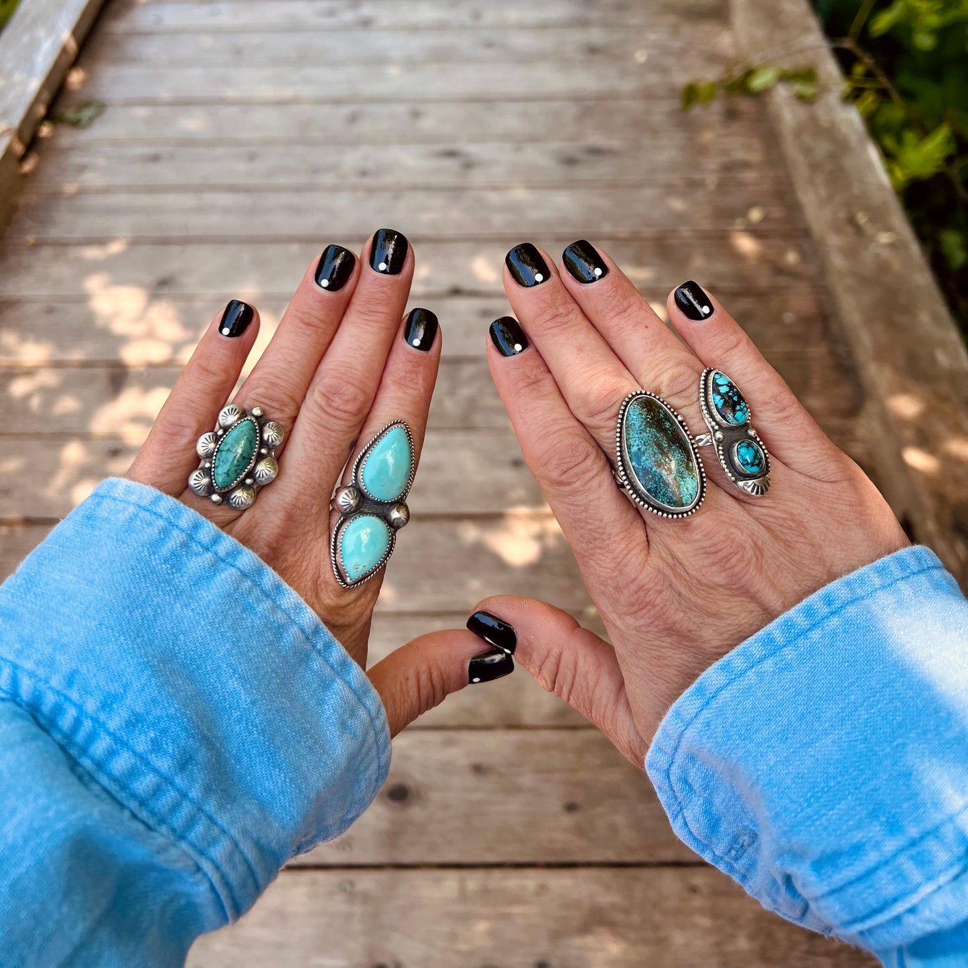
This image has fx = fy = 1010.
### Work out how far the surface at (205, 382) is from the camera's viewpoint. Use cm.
about 29.2 centimetres

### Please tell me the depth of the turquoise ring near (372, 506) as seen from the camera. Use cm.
about 29.0 centimetres

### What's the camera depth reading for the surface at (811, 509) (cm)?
about 28.3 centimetres

